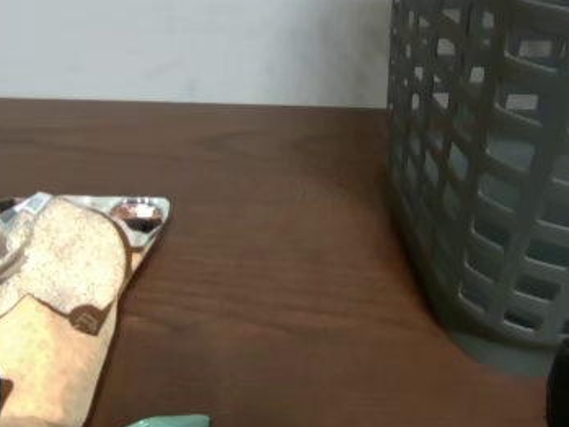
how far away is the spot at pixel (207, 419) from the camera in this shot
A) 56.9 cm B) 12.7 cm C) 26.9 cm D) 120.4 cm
C) 26.9 cm
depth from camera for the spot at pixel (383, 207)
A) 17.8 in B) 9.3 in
A) 17.8 in
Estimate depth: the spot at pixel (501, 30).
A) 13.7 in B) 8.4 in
B) 8.4 in
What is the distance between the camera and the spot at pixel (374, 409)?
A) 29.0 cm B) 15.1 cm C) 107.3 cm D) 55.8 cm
A) 29.0 cm
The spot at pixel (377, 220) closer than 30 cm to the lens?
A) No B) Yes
A) No
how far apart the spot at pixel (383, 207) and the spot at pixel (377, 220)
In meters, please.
0.021 m
